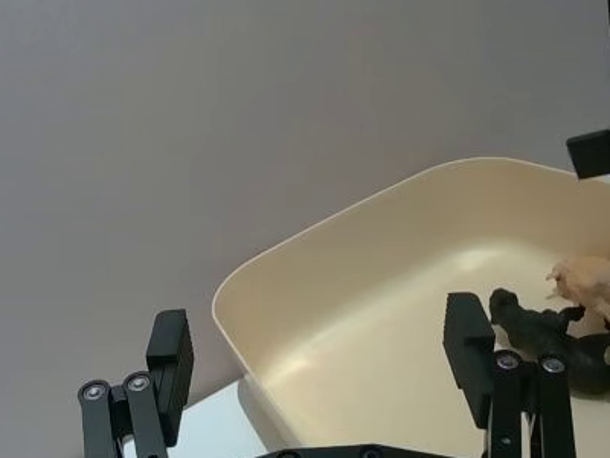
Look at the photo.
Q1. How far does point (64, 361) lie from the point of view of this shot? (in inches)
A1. approx. 14.7 in

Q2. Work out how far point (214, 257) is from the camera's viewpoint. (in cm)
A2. approx. 40.3 cm

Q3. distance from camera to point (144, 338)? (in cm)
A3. approx. 39.5 cm

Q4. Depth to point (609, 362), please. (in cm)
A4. approx. 33.7 cm

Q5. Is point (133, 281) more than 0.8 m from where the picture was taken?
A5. no

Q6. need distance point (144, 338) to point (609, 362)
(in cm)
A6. approx. 27.9 cm

